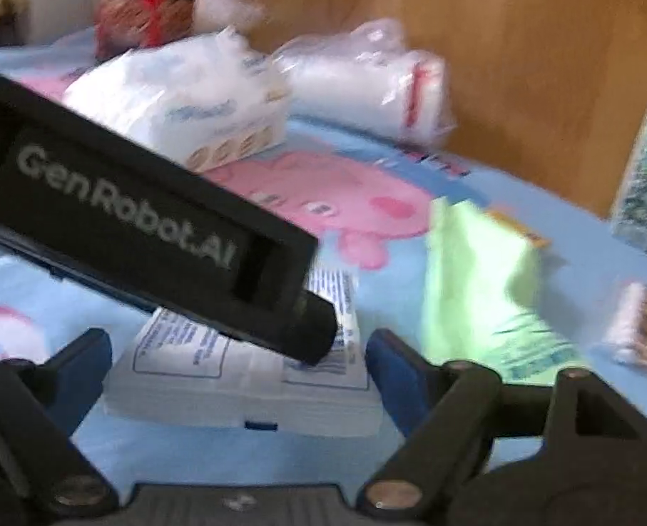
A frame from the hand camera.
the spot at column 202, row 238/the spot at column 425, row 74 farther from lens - The spot at column 425, row 74
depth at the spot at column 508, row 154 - 0.531 m
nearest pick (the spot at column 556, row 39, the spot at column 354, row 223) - The spot at column 354, row 223
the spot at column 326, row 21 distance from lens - 0.586 m
